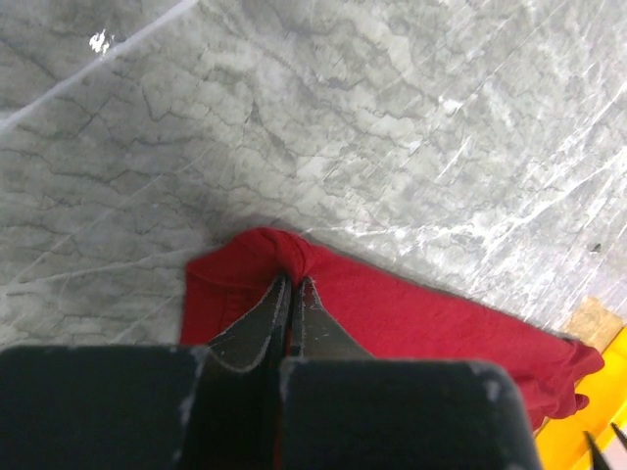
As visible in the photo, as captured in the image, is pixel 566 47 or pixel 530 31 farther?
pixel 566 47

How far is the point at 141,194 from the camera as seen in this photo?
0.122 m

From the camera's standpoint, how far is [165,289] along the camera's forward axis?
0.466 feet

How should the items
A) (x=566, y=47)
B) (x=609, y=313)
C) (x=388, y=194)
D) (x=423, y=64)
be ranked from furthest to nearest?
(x=609, y=313) → (x=566, y=47) → (x=388, y=194) → (x=423, y=64)

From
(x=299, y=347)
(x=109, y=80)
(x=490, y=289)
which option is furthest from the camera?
(x=490, y=289)

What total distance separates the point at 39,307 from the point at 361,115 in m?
0.133

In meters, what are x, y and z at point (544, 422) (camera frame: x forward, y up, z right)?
(0.630, -0.308, 0.386)

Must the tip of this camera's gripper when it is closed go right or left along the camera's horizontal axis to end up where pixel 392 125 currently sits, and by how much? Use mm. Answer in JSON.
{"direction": "right", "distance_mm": 40}

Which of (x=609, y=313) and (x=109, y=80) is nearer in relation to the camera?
(x=109, y=80)

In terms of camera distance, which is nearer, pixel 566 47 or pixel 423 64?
pixel 423 64

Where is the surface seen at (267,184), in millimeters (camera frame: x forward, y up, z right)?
(145, 20, -17)

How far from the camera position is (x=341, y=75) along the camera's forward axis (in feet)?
0.463

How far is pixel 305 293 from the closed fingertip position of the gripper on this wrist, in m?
0.029

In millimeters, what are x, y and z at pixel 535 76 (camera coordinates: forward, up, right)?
(203, 86, 119)

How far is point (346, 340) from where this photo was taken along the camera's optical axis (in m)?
0.085

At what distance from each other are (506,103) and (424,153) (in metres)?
0.059

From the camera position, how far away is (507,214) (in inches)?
10.00

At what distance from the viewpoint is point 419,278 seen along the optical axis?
0.757 ft

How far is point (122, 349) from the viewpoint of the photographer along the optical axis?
0.034m

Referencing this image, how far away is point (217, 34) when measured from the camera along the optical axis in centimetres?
11.3

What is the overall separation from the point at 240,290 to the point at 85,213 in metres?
0.062

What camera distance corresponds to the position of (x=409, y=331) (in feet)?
0.791

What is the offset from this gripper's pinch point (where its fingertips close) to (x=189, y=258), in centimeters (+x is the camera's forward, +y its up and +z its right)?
(-0.8, 1.0, -3.9)

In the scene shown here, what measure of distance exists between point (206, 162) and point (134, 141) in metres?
0.023

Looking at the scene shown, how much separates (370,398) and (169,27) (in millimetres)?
112

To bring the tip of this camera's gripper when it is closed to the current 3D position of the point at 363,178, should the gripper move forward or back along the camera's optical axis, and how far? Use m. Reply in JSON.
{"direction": "forward", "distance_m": 0.021}
